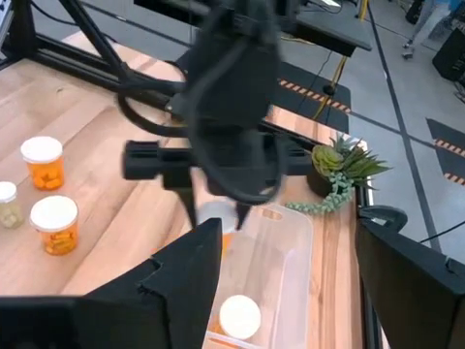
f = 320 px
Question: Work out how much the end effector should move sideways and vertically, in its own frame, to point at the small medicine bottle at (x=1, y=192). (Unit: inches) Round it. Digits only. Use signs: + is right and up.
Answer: -12, -3

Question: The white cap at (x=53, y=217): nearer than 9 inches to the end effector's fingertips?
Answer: no

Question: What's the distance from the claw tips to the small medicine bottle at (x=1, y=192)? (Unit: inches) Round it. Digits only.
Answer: 16

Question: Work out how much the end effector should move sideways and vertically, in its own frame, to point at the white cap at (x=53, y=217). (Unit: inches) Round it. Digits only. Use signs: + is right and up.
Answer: -10, -4

